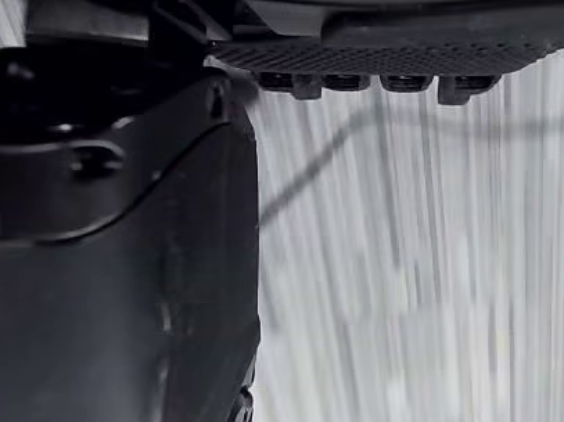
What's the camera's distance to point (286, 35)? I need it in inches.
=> 2.1 inches
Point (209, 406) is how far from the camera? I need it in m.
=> 0.066 meters
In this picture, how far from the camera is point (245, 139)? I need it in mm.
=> 64 millimeters
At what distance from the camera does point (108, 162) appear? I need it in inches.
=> 1.6 inches
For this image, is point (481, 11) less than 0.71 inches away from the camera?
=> no
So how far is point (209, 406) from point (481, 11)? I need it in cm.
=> 6.5 centimeters
